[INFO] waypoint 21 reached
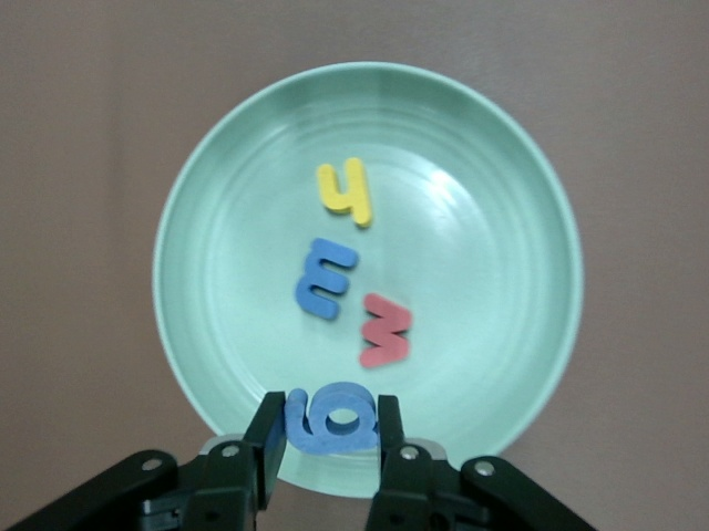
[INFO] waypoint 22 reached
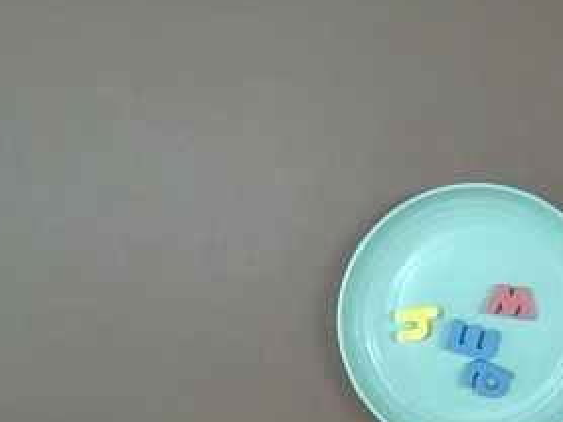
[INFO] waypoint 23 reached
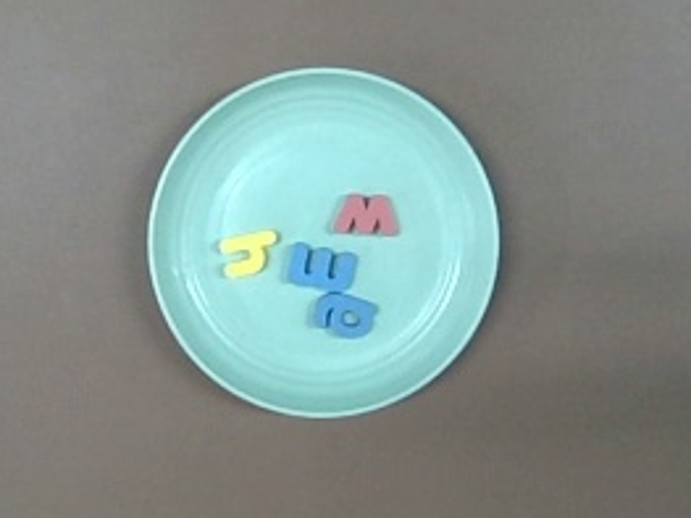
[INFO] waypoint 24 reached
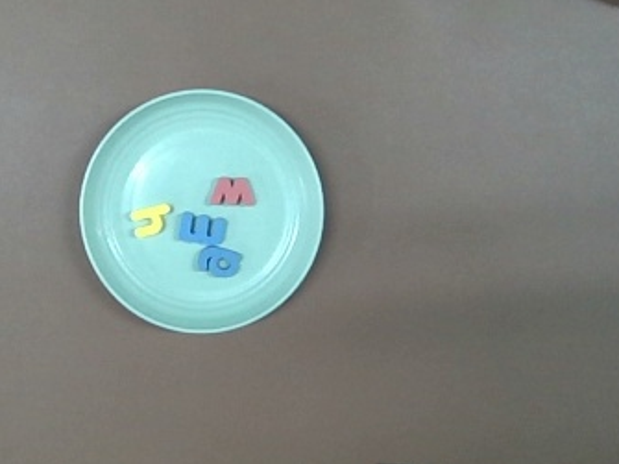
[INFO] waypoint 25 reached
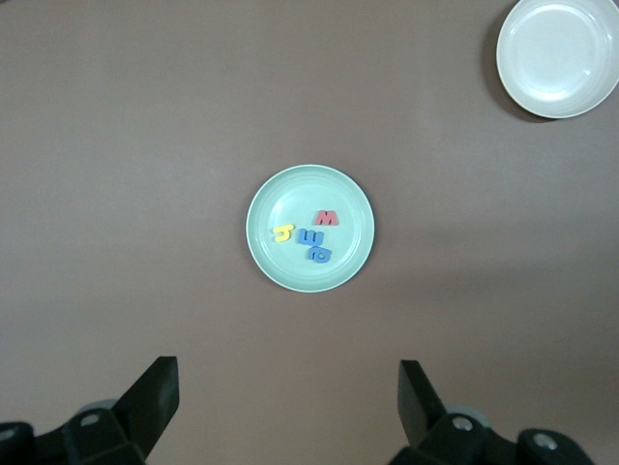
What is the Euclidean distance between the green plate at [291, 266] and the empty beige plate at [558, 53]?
Approximately 53.6 cm

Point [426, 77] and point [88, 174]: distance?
Approximately 56.5 cm

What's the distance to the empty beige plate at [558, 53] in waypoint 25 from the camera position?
Approximately 58.1 cm

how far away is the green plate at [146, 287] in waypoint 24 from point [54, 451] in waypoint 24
Approximately 17.1 cm

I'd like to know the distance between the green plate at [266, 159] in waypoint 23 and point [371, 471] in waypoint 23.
Approximately 19.9 cm

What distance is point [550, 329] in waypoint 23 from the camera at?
Approximately 62.1 cm

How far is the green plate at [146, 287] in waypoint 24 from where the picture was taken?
Approximately 59.5 cm

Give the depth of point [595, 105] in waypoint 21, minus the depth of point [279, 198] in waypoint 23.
-39.7 cm

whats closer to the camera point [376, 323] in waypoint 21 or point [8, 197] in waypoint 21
Point [376, 323] in waypoint 21

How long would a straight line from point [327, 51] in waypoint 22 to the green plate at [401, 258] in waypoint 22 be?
Approximately 16.5 cm

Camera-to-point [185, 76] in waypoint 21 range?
Approximately 24.6 cm

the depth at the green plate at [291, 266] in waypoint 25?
Approximately 61.0 cm

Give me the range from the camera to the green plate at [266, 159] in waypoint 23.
Approximately 59.7 cm

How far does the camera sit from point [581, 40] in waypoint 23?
Approximately 60.7 cm

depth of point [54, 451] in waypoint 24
Approximately 60.7 cm

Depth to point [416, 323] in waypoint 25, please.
Approximately 62.7 cm

